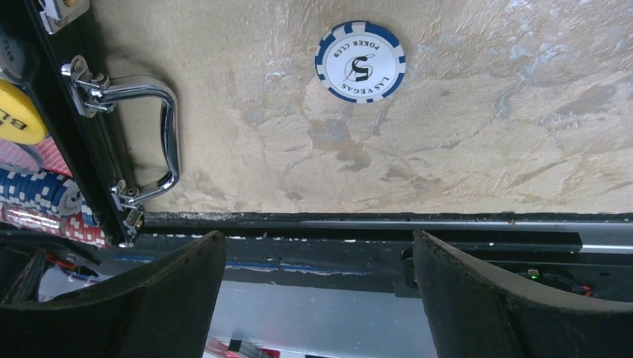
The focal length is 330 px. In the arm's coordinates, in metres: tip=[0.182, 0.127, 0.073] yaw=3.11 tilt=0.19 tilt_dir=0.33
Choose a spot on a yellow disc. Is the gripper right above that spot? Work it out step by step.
Yellow disc: pixel (22, 128)
Spot straight below the gripper: (340, 137)
Offset right in the image ≈ -0.161 m
Offset up in the image ≈ 0.020 m
Image right, in the arm's axes = (cos(yaw), sin(yaw)) = (cos(3.11), sin(3.11)) = (-1.000, 0.032)
Image up, in the arm's axes = (-sin(yaw), cos(yaw)) = (-0.032, -1.000)
Move = offset right * image right + offset up * image up = -0.161 * (-1.000, 0.032) + 0.020 * (-0.032, -1.000) = (0.160, -0.025) m
Target = tip + move = (0.182, 0.127) + (0.160, -0.025) = (0.342, 0.102) m
Distance to move = sqrt(0.160^2 + (-0.025)^2) = 0.162 m
Lined up (within 0.02 m)? 0.162 >= 0.02, so no
